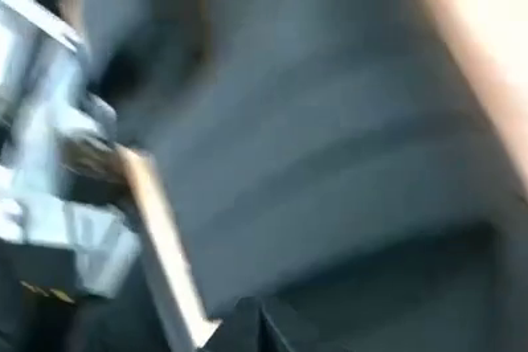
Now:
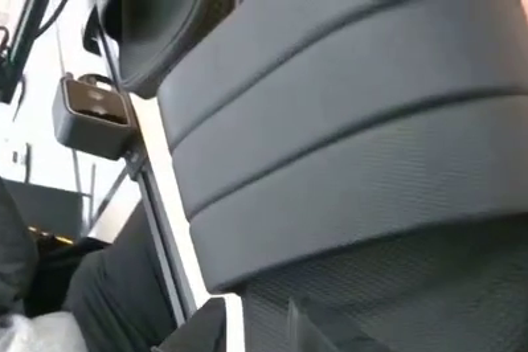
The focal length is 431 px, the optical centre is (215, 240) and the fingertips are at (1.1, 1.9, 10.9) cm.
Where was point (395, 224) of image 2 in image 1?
[366, 235]
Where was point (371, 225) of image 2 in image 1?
[346, 237]
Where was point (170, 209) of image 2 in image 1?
[165, 253]
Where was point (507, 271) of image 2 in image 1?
[465, 292]
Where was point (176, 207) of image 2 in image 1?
[171, 250]
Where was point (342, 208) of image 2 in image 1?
[320, 224]
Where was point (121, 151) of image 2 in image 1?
[116, 203]
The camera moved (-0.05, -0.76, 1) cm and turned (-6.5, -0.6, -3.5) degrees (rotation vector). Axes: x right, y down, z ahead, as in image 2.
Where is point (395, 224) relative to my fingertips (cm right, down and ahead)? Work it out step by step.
Same point in image 1: (366, 235)
Lens distortion: small
Without the rotation = (366, 235) rotated by (6.5, 0.6, 3.5) degrees = (374, 195)
Parallax in y = 195 − 224 = -29 px
Pixels from centre = 195 − 240 = -45 px
Depth = (focal length × move down − pixels from centre × move ahead) / parallax = (431 × (-0.76) − (-45) × 1) / (-29) = (-327.56 − (-45)) / (-29) = -282.56 / (-29) = 9.7 cm
Right of the camera = (x − centre x) × depth / focal length = (395 − 215) × 9.7 / 431 = 4.1 cm
Down from the camera = (y − centre y) × depth / focal length = (224 − 240) × 9.7 / 431 = -0.4 cm
From the fingertips = (right, down, depth) − fingertips = (4.1, -0.4, 9.7) − (1.1, 1.9, 10.9) = (3.0, -2.3, -1.2) cm
Between the fingers? no
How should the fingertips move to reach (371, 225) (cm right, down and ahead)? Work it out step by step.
Same point in image 1: (346, 237)
Lens distortion: small
Without the rotation = (346, 237) rotated by (6.5, 0.6, 3.5) degrees = (353, 196)
Parallax in y = 196 − 225 = -29 px
Pixels from centre = 196 − 240 = -44 px
Depth = (focal length × move down − pixels from centre × move ahead) / parallax = (431 × (-0.76) − (-44) × 1) / (-29) = (-327.56 − (-44)) / (-29) = -283.56 / (-29) = 9.8 cm
Right of the camera = (x − centre x) × depth / focal length = (371 − 215) × 9.8 / 431 = 3.5 cm
Down from the camera = (y − centre y) × depth / focal length = (225 − 240) × 9.8 / 431 = -0.3 cm
From the fingertips = (right, down, depth) − fingertips = (3.5, -0.3, 9.8) − (1.1, 1.9, 10.9) = (2.4, -2.2, -1.1) cm
Between the fingers? no
